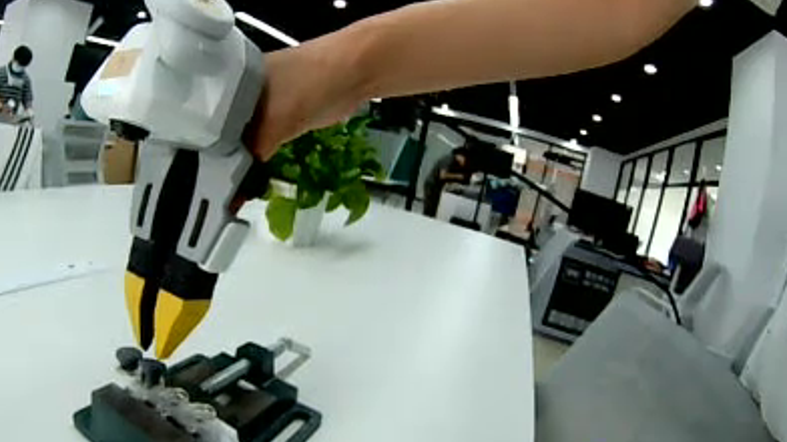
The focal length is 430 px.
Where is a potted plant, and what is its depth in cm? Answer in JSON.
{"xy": [320, 167], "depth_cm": 80.8}
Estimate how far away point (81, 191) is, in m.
0.991
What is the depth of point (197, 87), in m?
0.173
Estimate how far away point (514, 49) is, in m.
0.215
